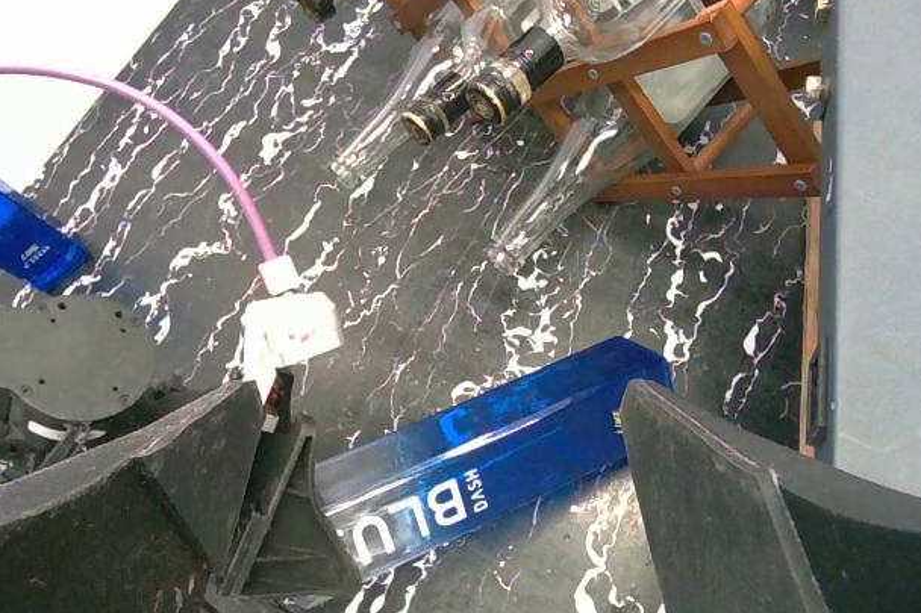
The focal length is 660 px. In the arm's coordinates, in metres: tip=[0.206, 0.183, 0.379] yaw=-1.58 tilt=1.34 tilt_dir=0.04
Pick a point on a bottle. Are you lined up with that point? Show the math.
Bottle: pixel (609, 2)
Going straight down, the gripper lands at: (552, 557)
Error right in the picture ~ 0.072 m
Error up in the picture ~ 0.274 m
Picture right, in the arm's axes = (cos(yaw), sin(yaw)) = (cos(-1.58), sin(-1.58)) = (-0.009, -1.000)
Picture up, in the arm's axes = (-sin(yaw), cos(yaw)) = (1.000, -0.009)
Move = error right * picture right + error up * picture up = 0.072 * (-0.009, -1.000) + 0.274 * (1.000, -0.009) = (0.273, -0.074) m
New position = tip + move = (0.206, 0.183) + (0.273, -0.074) = (0.479, 0.109) m
Length of the move = sqrt(0.273**2 + (-0.074)**2) = 0.283 m
Lined up (within 0.02 m)? 0.283 >= 0.02, so no
